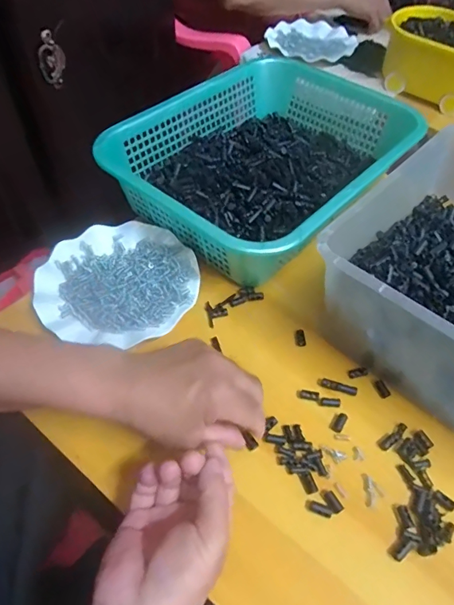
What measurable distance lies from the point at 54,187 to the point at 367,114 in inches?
25.07

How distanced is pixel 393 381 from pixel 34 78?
730 millimetres

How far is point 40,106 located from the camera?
77.8cm

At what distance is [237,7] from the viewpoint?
90.8cm

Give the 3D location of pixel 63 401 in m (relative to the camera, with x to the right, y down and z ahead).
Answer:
(-0.126, 0.077, 0.336)

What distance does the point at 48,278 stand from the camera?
502 mm

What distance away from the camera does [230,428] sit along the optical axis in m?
0.379

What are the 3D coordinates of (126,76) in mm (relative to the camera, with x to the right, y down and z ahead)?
(-220, -498, 958)

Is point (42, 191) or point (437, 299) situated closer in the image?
point (437, 299)

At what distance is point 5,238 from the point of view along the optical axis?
93.2 centimetres

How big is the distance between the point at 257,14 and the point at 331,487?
96.9 centimetres

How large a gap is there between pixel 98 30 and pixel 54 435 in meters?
0.766

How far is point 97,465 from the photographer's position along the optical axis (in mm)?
396

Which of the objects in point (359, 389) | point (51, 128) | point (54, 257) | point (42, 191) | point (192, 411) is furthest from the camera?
point (42, 191)

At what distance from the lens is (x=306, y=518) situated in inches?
14.79

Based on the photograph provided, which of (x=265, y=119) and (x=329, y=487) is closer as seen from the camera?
(x=329, y=487)

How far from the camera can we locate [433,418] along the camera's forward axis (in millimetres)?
429

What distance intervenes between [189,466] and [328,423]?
16.5cm

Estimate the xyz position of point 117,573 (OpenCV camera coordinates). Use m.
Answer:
(-0.069, 0.170, 0.273)

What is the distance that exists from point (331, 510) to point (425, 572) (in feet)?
0.274

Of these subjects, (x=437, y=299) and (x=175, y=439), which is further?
(x=437, y=299)

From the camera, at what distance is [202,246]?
1.675 feet

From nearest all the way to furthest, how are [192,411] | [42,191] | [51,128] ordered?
[192,411] → [51,128] → [42,191]
